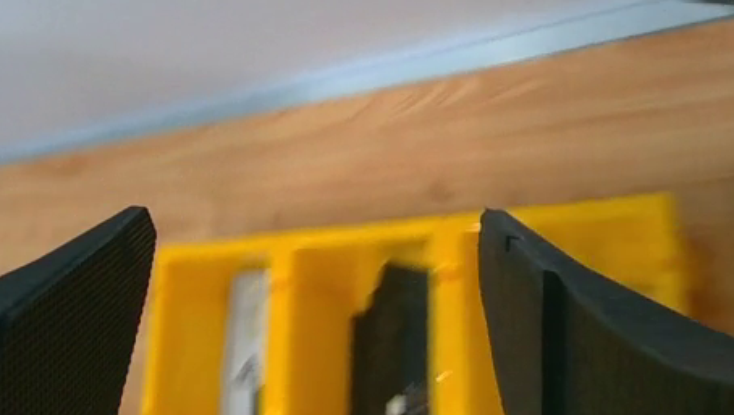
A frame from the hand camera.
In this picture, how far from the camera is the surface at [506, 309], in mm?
126 millimetres.
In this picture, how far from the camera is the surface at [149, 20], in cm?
48.4 centimetres.
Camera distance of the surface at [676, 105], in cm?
42.5 centimetres.
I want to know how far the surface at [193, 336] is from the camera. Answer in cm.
53.9 centimetres.
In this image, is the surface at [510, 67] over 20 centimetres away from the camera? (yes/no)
Yes.
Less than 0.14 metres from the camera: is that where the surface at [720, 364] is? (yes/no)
Yes.
